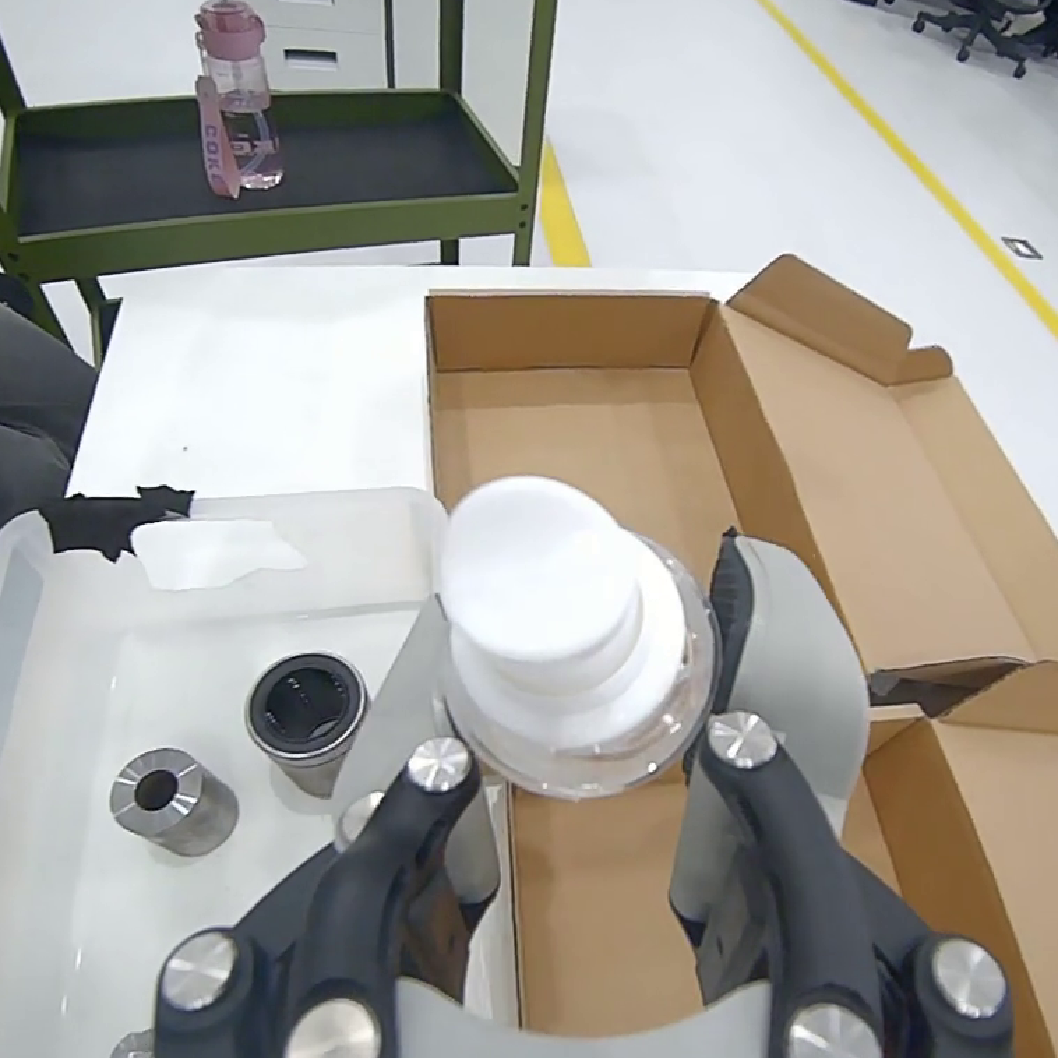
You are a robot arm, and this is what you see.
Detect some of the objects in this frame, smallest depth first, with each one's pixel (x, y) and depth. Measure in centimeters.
1. metal cylinder: [168, 799]; 30.0 cm
2. metal cylinder: [306, 712]; 32.4 cm

